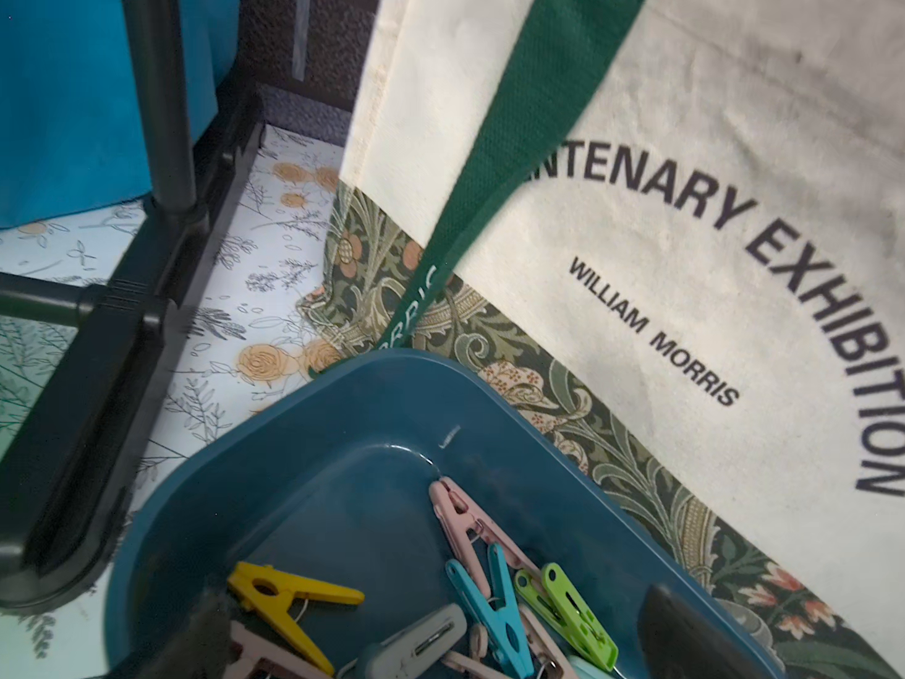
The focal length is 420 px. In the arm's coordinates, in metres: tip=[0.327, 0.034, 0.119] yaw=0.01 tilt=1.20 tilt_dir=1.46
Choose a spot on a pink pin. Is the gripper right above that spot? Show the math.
Pink pin: at (463, 525)
Where the gripper would land: (365, 670)
Error right in the picture: about 0.044 m
Error up in the picture: about 0.060 m
Picture right, in the arm's axes = (cos(yaw), sin(yaw)) = (cos(0.01), sin(0.01)) = (1.000, 0.010)
Picture up, in the arm's axes = (-sin(yaw), cos(yaw)) = (-0.010, 1.000)
Move = error right * picture right + error up * picture up = 0.044 * (1.000, 0.010) + 0.060 * (-0.010, 1.000) = (0.043, 0.060) m
New position = tip + move = (0.327, 0.034) + (0.043, 0.060) = (0.370, 0.094) m
Distance to move = sqrt(0.043^2 + 0.060^2) = 0.074 m
Lined up (within 0.02 m)? 0.074 >= 0.02, so no
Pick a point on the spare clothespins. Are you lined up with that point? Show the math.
Spare clothespins: at (494, 614)
Where the gripper would land: (365, 670)
Error right in the picture: about 0.055 m
Error up in the picture: about 0.021 m
Picture right, in the arm's axes = (cos(yaw), sin(yaw)) = (cos(0.01), sin(0.01)) = (1.000, 0.010)
Picture up, in the arm's axes = (-sin(yaw), cos(yaw)) = (-0.010, 1.000)
Move = error right * picture right + error up * picture up = 0.055 * (1.000, 0.010) + 0.021 * (-0.010, 1.000) = (0.055, 0.022) m
New position = tip + move = (0.327, 0.034) + (0.055, 0.022) = (0.382, 0.056) m
Distance to move = sqrt(0.055^2 + 0.022^2) = 0.059 m
Lined up (within 0.02 m)? 0.059 >= 0.02, so no
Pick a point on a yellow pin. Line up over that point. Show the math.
Yellow pin: at (284, 599)
Where the gripper would land: (365, 670)
Error right in the picture: about -0.035 m
Error up in the picture: about 0.021 m
Picture right, in the arm's axes = (cos(yaw), sin(yaw)) = (cos(0.01), sin(0.01)) = (1.000, 0.010)
Picture up, in the arm's axes = (-sin(yaw), cos(yaw)) = (-0.010, 1.000)
Move = error right * picture right + error up * picture up = -0.035 * (1.000, 0.010) + 0.021 * (-0.010, 1.000) = (-0.035, 0.021) m
New position = tip + move = (0.327, 0.034) + (-0.035, 0.021) = (0.292, 0.055) m
Distance to move = sqrt((-0.035)^2 + 0.021^2) = 0.041 m
Lined up before the move (within 0.02 m)? 0.041 >= 0.02, so no
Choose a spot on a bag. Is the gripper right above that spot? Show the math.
Bag: at (732, 191)
Where the gripper would land: (365, 670)
Error right in the picture: about 0.080 m
Error up in the picture: about 0.105 m
Picture right, in the arm's axes = (cos(yaw), sin(yaw)) = (cos(0.01), sin(0.01)) = (1.000, 0.010)
Picture up, in the arm's axes = (-sin(yaw), cos(yaw)) = (-0.010, 1.000)
Move = error right * picture right + error up * picture up = 0.080 * (1.000, 0.010) + 0.105 * (-0.010, 1.000) = (0.079, 0.106) m
New position = tip + move = (0.327, 0.034) + (0.079, 0.106) = (0.406, 0.140) m
Distance to move = sqrt(0.079^2 + 0.106^2) = 0.132 m
Lined up (within 0.02 m)? 0.132 >= 0.02, so no
